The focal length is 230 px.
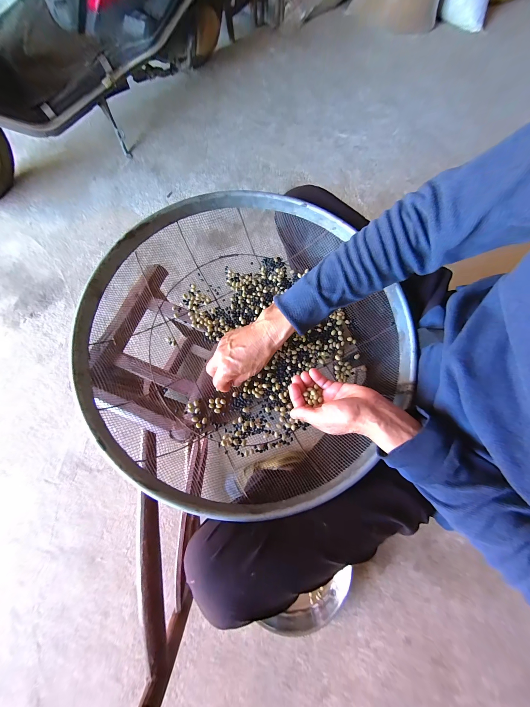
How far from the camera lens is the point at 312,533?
0.269m

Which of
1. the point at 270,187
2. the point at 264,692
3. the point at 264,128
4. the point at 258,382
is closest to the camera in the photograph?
the point at 258,382

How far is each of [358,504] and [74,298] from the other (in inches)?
44.59

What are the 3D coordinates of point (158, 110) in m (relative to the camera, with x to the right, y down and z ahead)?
(-0.522, -1.193, 1.112)

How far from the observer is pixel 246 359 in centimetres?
33.5

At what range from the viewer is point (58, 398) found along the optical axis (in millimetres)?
814

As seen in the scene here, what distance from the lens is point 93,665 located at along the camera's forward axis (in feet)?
1.982

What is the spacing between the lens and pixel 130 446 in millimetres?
390

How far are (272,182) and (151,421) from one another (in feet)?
3.633

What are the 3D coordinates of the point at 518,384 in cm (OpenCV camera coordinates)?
(28.1, 3.4, 25.1)

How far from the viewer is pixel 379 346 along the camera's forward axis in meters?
0.418

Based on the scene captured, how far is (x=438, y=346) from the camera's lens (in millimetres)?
324

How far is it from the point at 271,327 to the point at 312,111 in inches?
58.85

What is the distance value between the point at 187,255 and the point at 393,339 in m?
0.870

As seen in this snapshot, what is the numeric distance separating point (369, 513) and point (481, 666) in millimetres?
747

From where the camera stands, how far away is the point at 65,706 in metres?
0.579

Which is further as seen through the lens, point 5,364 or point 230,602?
point 5,364

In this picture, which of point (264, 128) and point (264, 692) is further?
point (264, 128)

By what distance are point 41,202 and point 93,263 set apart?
1.445 feet

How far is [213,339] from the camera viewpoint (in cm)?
44.0

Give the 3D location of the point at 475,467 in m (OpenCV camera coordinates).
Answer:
(0.239, 0.129, 0.257)

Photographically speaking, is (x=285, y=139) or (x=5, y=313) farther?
(x=285, y=139)

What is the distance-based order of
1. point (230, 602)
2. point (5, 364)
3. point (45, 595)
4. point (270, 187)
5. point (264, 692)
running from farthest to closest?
point (270, 187), point (5, 364), point (45, 595), point (264, 692), point (230, 602)
